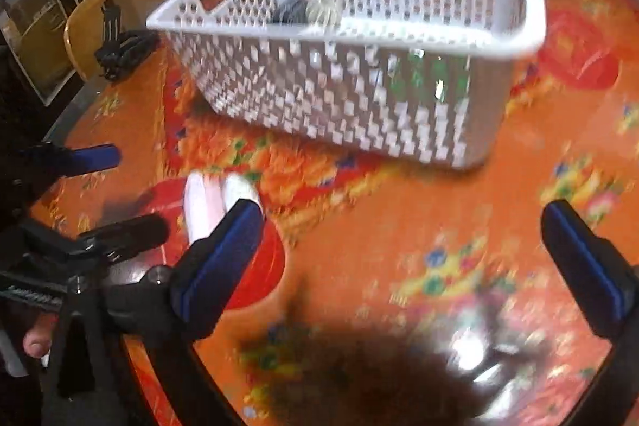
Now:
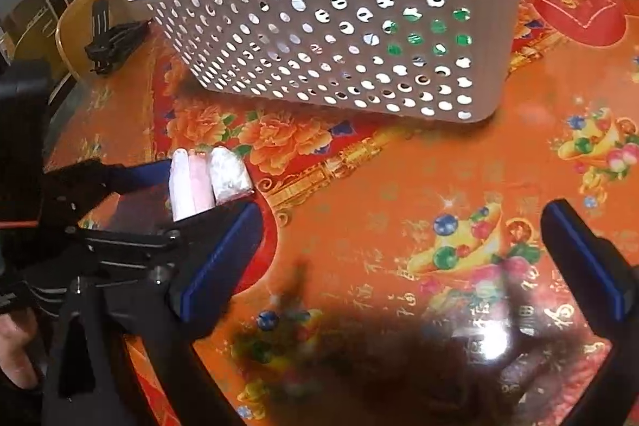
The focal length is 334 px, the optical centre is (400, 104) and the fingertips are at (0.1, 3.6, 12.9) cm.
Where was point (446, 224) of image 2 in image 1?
[436, 257]
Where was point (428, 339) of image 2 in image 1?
[414, 356]
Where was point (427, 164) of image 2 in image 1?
[422, 203]
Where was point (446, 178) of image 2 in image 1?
[439, 216]
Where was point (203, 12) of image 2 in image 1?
[221, 48]
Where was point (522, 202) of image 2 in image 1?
[505, 241]
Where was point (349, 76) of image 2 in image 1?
[356, 121]
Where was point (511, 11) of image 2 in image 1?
[504, 81]
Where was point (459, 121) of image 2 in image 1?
[453, 168]
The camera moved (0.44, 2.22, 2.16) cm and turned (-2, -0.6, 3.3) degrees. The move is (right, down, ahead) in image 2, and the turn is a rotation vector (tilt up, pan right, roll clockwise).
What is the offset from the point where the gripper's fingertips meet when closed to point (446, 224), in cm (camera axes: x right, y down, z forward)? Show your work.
Same point in image 1: (436, 257)
Lens distortion: too large to triangulate
Depth ≈ 18.1 cm
Right of the camera ≈ 2.6 cm
Down from the camera ≈ 6.8 cm
Offset = (right, down, depth) - fingertips = (2.6, 6.8, 18.1) - (0.1, 3.6, 12.9) = (2.5, 3.2, 5.2) cm
Would the fingertips close on that exact spot? no
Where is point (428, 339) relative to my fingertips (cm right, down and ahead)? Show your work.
Same point in image 1: (414, 356)
Lens distortion: too large to triangulate
Depth ≈ 13.8 cm
Right of the camera ≈ 1.4 cm
Down from the camera ≈ 11.9 cm
Offset = (right, down, depth) - fingertips = (1.4, 11.9, 13.8) - (0.1, 3.6, 12.9) = (1.3, 8.3, 0.9) cm
Would the fingertips close on that exact spot? no
